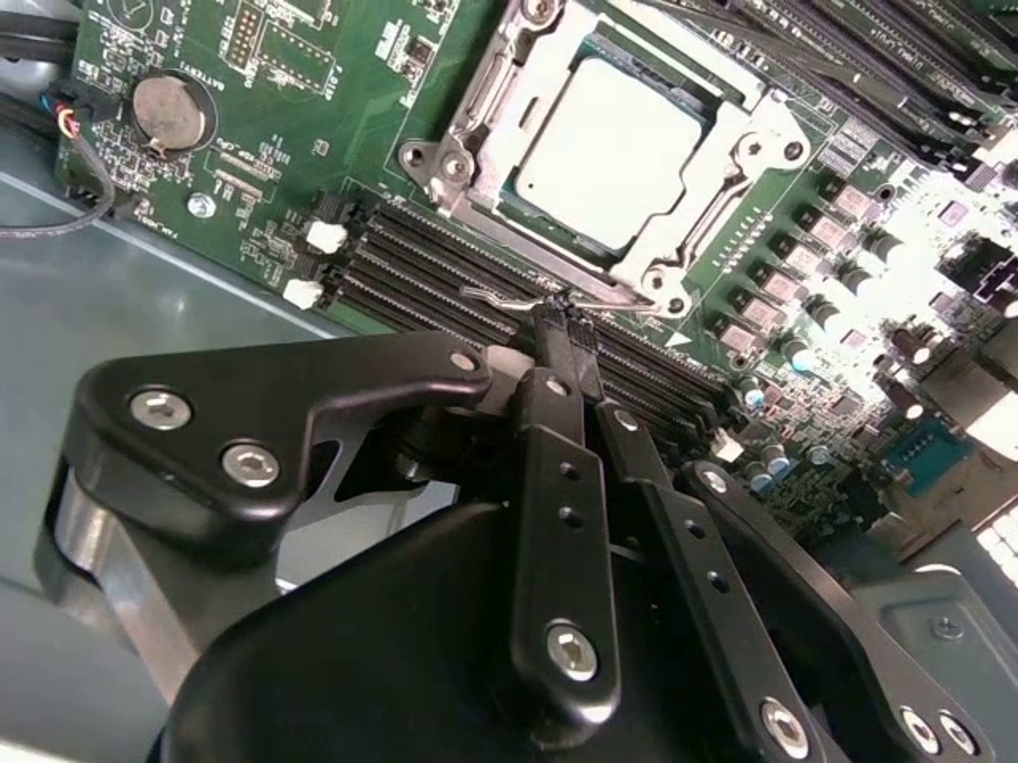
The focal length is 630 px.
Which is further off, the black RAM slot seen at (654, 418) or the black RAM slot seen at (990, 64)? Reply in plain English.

That would be the black RAM slot seen at (654, 418).

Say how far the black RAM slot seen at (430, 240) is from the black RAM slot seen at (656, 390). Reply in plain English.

About 93 millimeters, straight-line.

